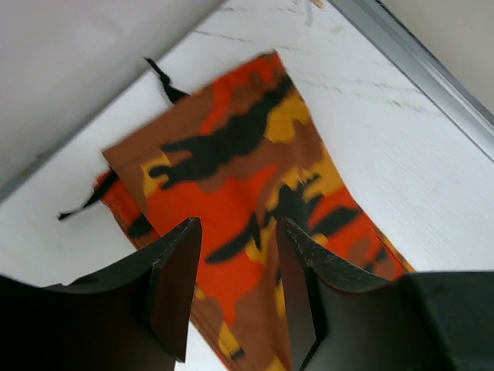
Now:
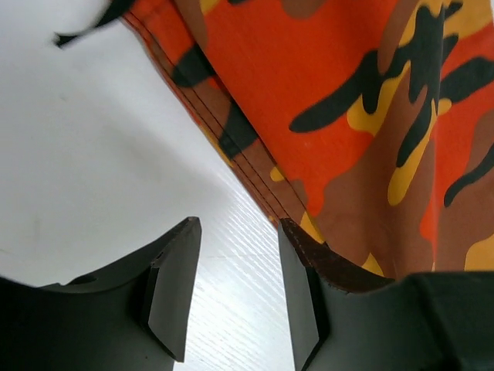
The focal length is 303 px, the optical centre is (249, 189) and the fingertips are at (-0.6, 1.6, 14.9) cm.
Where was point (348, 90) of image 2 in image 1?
[244, 234]
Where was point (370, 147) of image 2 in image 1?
[263, 273]
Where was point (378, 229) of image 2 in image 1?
[277, 335]
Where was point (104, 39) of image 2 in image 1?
[88, 213]
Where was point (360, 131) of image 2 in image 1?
[256, 262]
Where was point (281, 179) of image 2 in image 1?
[203, 298]
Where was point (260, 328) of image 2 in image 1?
out of view
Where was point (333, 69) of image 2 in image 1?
[232, 222]
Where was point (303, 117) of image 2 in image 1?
[213, 254]
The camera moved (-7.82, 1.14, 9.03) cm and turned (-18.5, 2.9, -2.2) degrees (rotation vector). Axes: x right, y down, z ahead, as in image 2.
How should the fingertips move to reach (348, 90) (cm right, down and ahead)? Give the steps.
Match in image 1: (244, 234)
Lens distortion: small
Corrected for the turn = (244, 234) rotated by (18.5, -2.9, 2.2) degrees = (229, 135)
Disparity in x = 229 - 348 = -119 px
Pixels from centre = 229 - 249 = -20 px
Depth = (focal length * move right - pixels from centre * move ahead) / disparity = (303 * (-7.82) - (-20) * 9.03) / (-119) = (-2369.46 - (-180.6)) / (-119) = -2188.86 / (-119) = 18.4 cm
Right of the camera = (x - centre x) * depth / focal length = (348 - 249) * 18.4 / 303 = 6.0 cm
Down from the camera = (y - centre y) * depth / focal length = (90 - 189) * 18.4 / 303 = -6.0 cm
From the fingertips = (right, down, depth) - fingertips = (6.0, -6.0, 18.4) - (-0.6, 1.6, 14.9) = (6.6, -7.6, 3.5) cm
Between the fingers? no
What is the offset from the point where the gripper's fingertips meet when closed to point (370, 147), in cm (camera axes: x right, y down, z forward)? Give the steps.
Match in image 1: (263, 273)
Lens distortion: small
Corrected for the turn = (263, 273) rotated by (18.5, -2.9, 2.2) degrees = (246, 173)
Disparity in x = 246 - 370 = -124 px
Pixels from centre = 246 - 249 = -3 px
Depth = (focal length * move right - pixels from centre * move ahead) / disparity = (303 * (-7.82) - (-3) * 9.03) / (-124) = (-2369.46 - (-27.09)) / (-124) = -2342.37 / (-124) = 18.9 cm
Right of the camera = (x - centre x) * depth / focal length = (370 - 249) * 18.9 / 303 = 7.5 cm
Down from the camera = (y - centre y) * depth / focal length = (147 - 189) * 18.9 / 303 = -2.6 cm
From the fingertips = (right, down, depth) - fingertips = (7.5, -2.6, 18.9) - (-0.6, 1.6, 14.9) = (8.1, -4.2, 4.0) cm
Between the fingers? no
